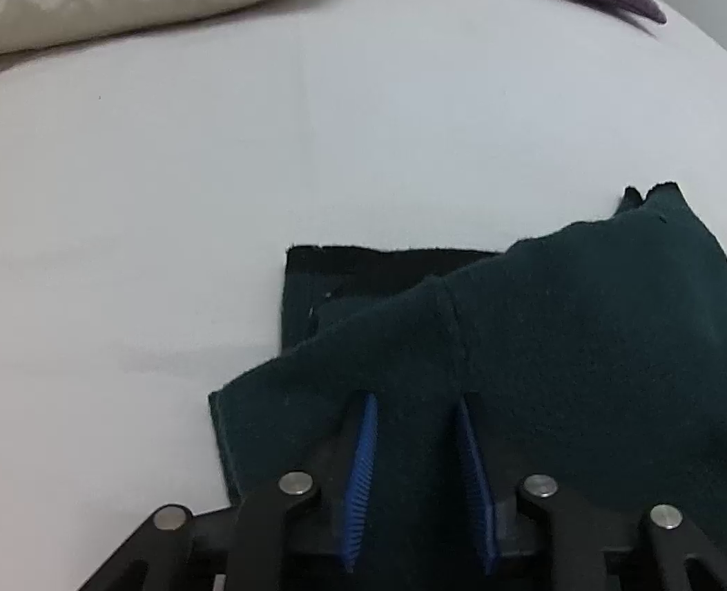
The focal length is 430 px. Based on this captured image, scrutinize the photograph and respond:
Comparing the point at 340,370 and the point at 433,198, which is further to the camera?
the point at 433,198

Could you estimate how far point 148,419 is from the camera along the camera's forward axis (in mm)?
134

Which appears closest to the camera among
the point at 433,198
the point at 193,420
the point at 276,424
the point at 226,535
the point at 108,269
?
the point at 226,535

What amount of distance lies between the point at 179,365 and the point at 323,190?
103 mm

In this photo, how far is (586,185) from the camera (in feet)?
0.726

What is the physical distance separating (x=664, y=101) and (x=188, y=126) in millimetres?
414

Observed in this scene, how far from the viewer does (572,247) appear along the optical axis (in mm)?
140

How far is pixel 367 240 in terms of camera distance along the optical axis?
18.3 cm

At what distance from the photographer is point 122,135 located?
211mm

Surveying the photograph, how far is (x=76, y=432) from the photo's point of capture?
0.418ft

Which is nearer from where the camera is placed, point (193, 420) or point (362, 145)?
point (193, 420)

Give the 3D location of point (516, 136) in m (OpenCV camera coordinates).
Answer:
(0.093, -0.099, 0.237)

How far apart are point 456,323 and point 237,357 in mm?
80

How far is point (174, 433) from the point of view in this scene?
0.437 feet

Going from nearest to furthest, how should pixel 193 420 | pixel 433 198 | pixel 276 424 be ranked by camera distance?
1. pixel 276 424
2. pixel 193 420
3. pixel 433 198

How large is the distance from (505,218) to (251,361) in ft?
0.446

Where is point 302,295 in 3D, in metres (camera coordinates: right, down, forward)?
(-0.022, 0.000, 0.155)

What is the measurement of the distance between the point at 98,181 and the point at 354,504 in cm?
20.8

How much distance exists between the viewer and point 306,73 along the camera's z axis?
252 mm

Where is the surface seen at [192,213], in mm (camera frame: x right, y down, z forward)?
(-80, -38, 183)

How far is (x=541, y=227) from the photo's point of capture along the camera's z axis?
7.83 inches

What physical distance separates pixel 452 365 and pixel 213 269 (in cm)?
10.6

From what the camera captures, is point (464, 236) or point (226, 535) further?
point (464, 236)
